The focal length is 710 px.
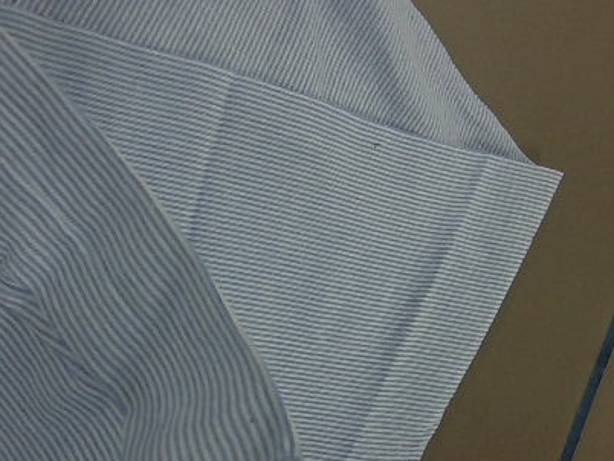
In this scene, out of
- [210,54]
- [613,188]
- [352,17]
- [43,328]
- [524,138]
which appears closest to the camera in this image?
[43,328]

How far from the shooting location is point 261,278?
0.327 metres

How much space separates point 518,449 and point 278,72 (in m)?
0.261

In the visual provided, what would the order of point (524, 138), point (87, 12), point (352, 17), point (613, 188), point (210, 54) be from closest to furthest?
1. point (87, 12)
2. point (210, 54)
3. point (352, 17)
4. point (524, 138)
5. point (613, 188)

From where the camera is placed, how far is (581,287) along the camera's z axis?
0.436 m

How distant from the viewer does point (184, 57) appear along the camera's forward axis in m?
0.305

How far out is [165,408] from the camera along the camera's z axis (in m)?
0.203

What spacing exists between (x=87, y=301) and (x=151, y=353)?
0.085 ft

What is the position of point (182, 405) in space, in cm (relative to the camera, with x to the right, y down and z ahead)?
(-3.5, 5.0, 20.0)

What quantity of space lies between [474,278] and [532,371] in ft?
0.276

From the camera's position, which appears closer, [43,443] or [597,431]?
[43,443]

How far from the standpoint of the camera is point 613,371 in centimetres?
45.3

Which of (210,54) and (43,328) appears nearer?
(43,328)

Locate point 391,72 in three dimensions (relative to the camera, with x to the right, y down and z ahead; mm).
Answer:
(41, -77, 351)

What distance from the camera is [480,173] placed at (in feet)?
1.251

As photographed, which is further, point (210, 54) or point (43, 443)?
point (210, 54)

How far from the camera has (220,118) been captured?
12.43 inches

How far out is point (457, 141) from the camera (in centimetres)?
38.0

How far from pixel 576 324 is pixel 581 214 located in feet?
0.221

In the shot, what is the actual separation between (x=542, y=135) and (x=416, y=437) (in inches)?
7.35

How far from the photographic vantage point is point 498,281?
0.384 m

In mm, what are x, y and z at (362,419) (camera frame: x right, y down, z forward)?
(28, 94, 351)

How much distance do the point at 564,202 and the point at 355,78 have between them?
0.158 m
